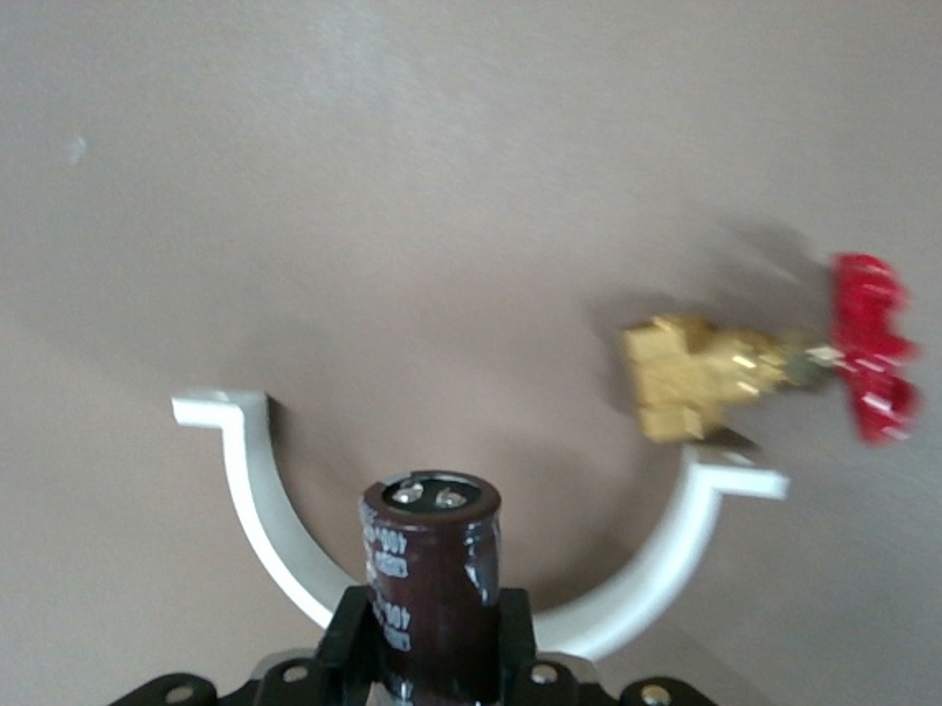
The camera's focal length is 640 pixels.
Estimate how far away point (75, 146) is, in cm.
22.3
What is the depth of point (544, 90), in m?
0.194
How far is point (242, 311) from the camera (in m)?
0.228
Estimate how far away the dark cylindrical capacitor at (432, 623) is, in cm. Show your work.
Actual size ~ 2.6 cm
Endpoints: (379, 623), (496, 623)
Size in the image = 496 - 379 = 117 px
Distance = focal length * actual size / size in the image = 640 * 2.6 / 117 = 14.2 cm
